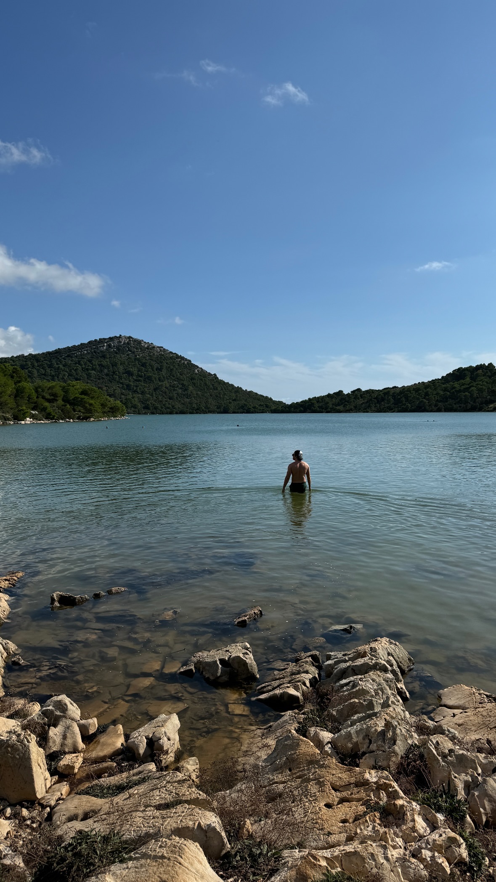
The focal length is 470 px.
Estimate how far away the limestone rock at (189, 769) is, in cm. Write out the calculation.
Endpoints: (194, 756), (194, 782)
True size: about 28.9 cm
Size in the image = 782 - 756 = 26 px
Depth = focal length * true size / size in the image = 470 * 28.9 / 26 = 522.4 cm
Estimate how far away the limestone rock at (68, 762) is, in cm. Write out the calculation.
Endpoints: (57, 763), (81, 763)
True size: about 27.4 cm
Size in the image = 81 - 57 = 24 px
Depth = focal length * true size / size in the image = 470 * 27.4 / 24 = 536.6 cm
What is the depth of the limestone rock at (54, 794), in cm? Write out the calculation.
Endpoints: (39, 803), (68, 784)
True size: about 36.1 cm
Size in the image = sqrt((68 - 39)^2 + (803 - 784)^2) = 35 px
Depth = focal length * true size / size in the image = 470 * 36.1 / 35 = 484.8 cm
